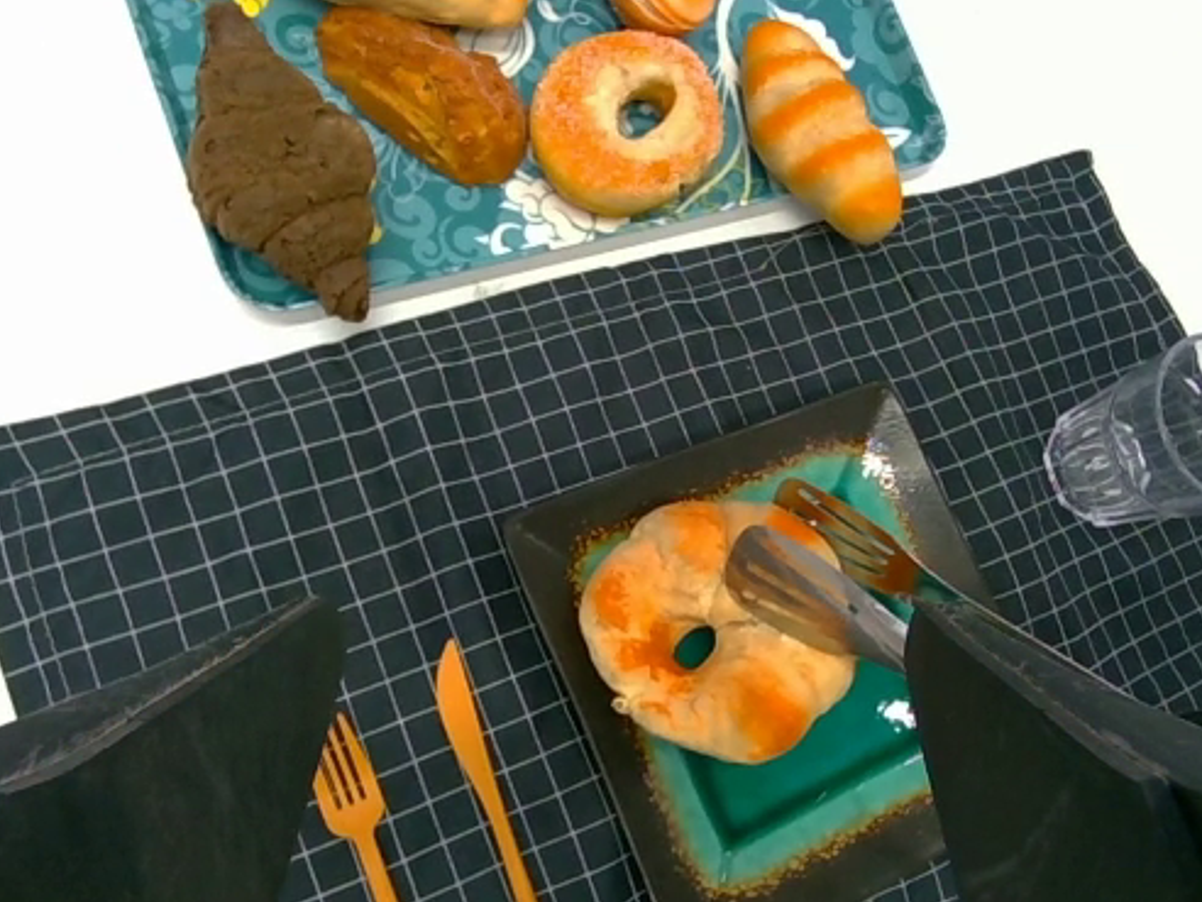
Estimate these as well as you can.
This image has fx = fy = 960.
The plate seen at <753, 851> is the goal: which vertical direction on screen gets the bread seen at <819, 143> there?

Down

So the gripper opens to 120 mm. Is the bread narrow enough for it? Reply YES or NO.

YES

For the bread to end up horizontally centred in the image, which way sideways does it need to move?

Left

